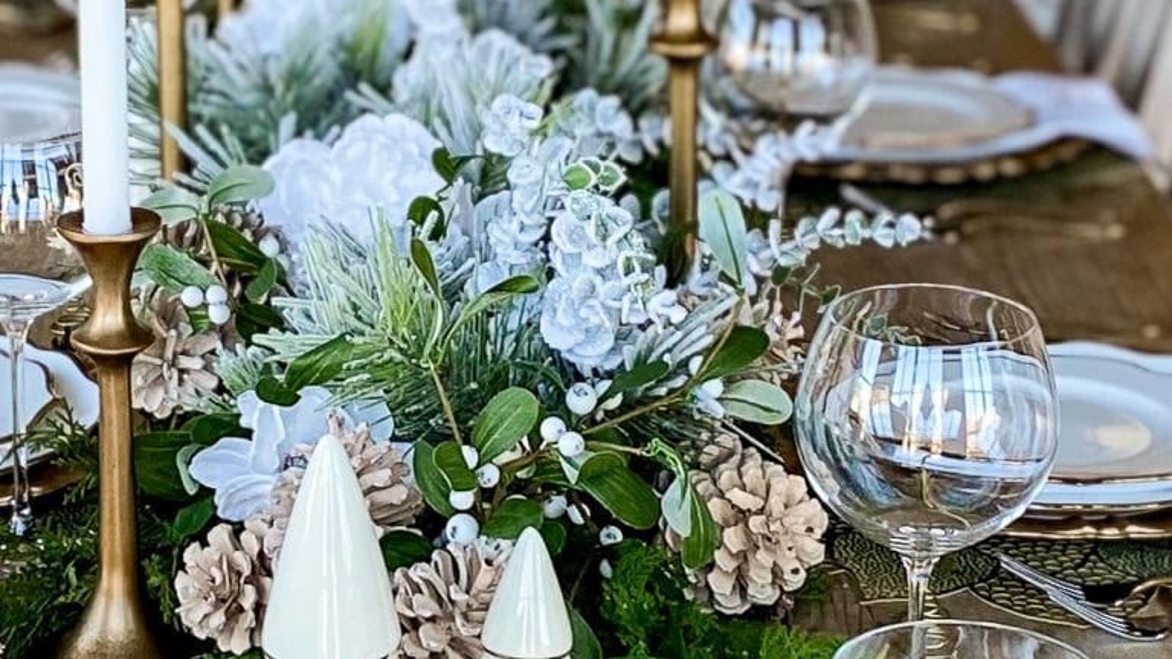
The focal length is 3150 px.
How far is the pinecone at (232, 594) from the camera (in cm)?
128.0
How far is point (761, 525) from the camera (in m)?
1.301
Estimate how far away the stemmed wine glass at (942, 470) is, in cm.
127.2
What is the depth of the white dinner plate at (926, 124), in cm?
222.9
